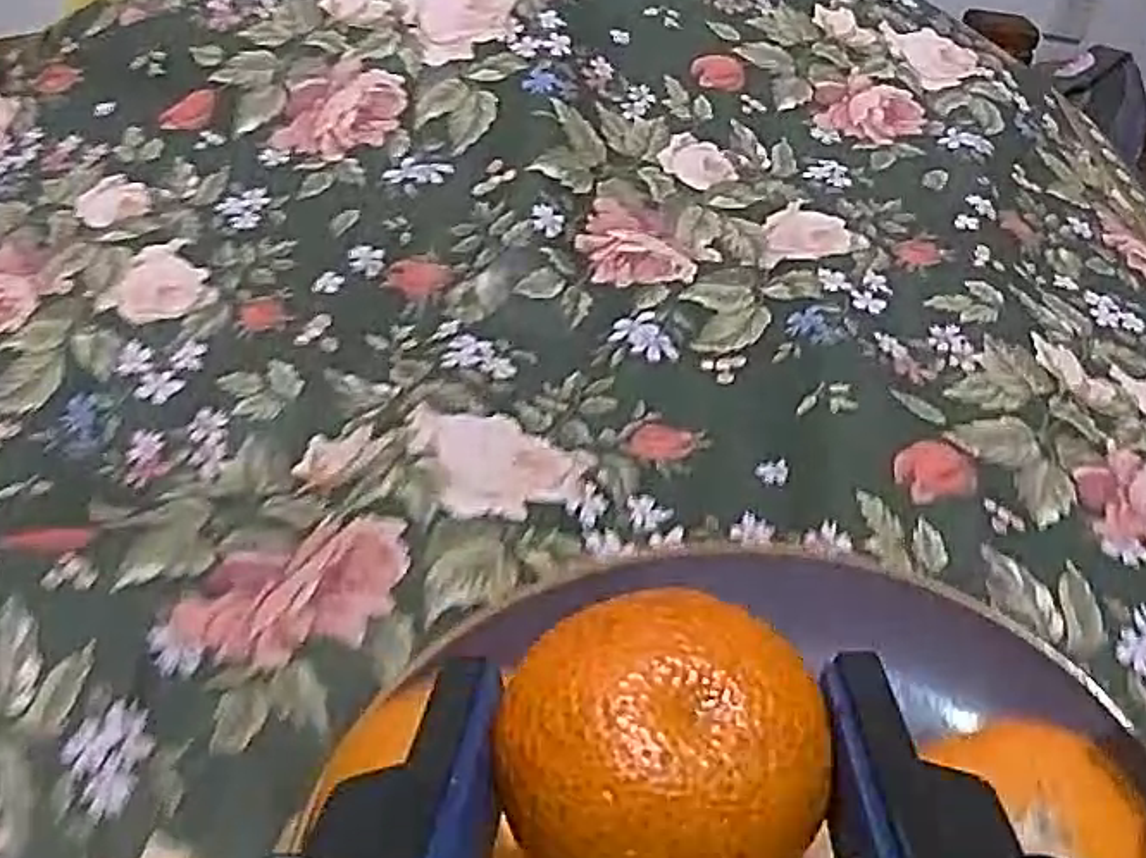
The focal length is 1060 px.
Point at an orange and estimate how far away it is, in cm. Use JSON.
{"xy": [660, 739], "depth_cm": 9.7}
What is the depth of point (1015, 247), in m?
0.421
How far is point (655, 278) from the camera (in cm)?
39.3
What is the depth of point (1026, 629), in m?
0.259
